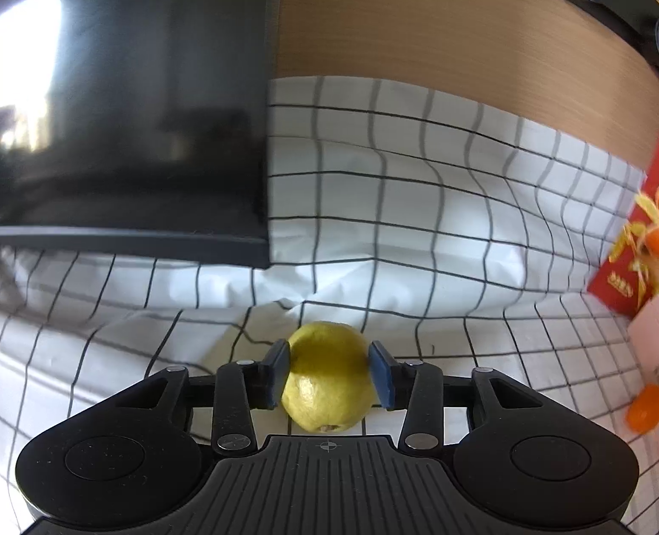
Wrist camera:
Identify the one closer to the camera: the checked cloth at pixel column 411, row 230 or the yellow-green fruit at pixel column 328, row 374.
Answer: The yellow-green fruit
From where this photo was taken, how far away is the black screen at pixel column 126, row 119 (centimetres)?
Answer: About 11.6 cm
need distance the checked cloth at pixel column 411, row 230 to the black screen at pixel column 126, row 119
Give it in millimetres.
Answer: About 211 mm
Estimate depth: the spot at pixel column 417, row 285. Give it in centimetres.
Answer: About 23.6 cm
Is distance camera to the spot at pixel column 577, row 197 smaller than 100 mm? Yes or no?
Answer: No
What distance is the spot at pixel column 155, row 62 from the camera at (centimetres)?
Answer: About 10.3 cm
